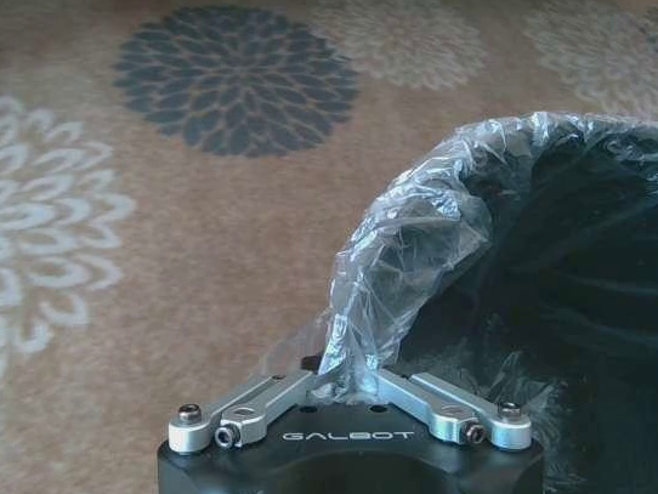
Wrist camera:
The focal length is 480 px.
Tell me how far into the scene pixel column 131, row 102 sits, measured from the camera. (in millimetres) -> 664
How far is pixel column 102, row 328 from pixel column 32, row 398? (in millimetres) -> 88
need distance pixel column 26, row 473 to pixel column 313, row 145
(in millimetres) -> 510
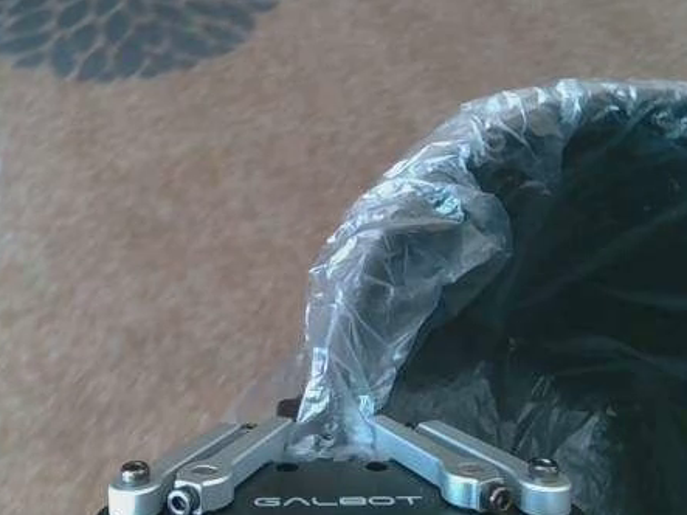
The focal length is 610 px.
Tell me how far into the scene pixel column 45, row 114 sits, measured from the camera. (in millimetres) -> 550
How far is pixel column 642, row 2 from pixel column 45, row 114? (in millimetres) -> 690
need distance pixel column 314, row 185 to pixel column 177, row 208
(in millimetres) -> 122
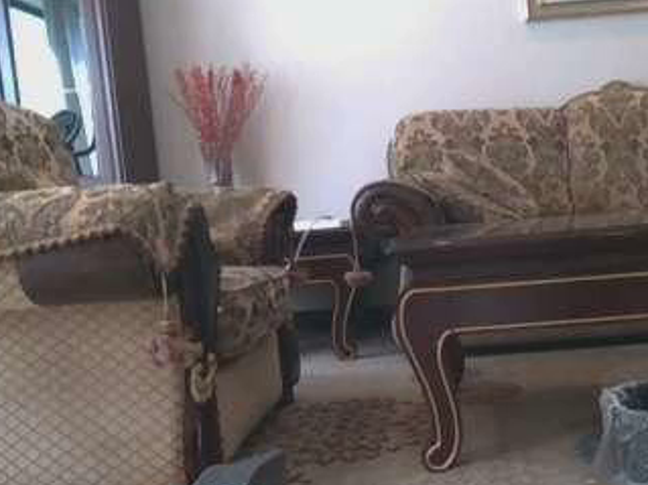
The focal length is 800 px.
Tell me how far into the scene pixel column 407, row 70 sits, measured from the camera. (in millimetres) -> 3735
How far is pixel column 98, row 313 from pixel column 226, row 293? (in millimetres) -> 308
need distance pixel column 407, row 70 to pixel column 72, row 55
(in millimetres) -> 1453
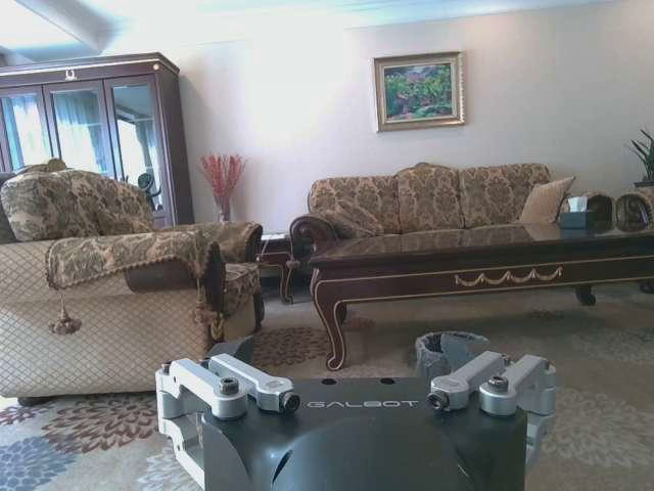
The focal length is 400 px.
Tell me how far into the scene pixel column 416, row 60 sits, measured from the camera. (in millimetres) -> 3582
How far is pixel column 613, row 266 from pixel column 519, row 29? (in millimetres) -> 2794
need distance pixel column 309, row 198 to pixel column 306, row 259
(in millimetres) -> 728
